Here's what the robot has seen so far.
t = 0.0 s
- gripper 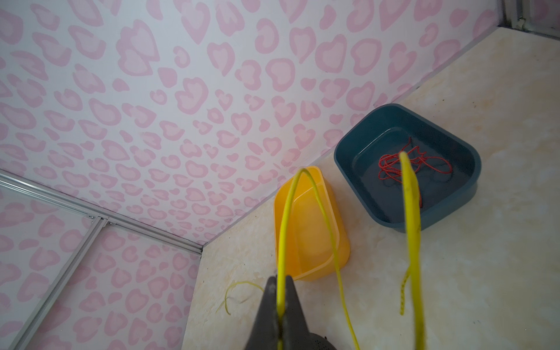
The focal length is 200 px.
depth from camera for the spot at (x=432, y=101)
~418 millimeters

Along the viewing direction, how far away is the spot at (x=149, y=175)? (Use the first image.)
~652 millimeters

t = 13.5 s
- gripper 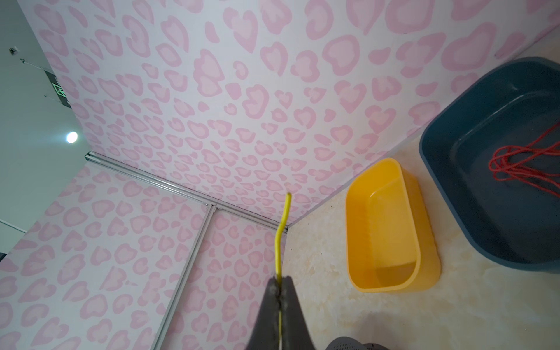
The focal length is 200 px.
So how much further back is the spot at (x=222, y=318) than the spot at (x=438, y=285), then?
~481 millimeters

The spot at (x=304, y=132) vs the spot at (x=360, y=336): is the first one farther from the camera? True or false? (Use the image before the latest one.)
True

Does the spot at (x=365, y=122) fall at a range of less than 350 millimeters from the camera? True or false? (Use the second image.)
False

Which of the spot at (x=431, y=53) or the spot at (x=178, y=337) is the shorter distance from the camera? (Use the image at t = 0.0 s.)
The spot at (x=431, y=53)

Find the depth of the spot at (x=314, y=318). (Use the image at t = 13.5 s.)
~562 millimeters

